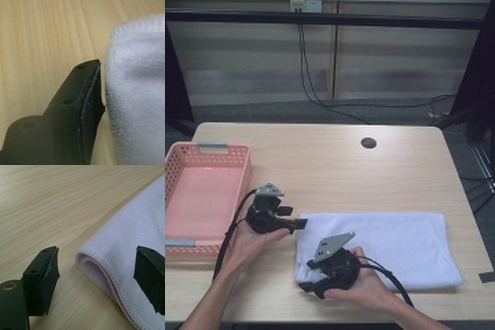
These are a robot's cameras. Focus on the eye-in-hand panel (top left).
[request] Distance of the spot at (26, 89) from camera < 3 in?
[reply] no
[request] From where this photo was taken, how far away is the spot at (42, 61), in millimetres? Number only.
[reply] 144
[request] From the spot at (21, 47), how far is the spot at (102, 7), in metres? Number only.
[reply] 0.051
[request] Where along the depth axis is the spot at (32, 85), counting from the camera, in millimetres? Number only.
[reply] 140
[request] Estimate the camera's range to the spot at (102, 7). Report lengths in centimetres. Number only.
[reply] 14.8
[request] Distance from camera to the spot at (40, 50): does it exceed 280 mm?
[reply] no
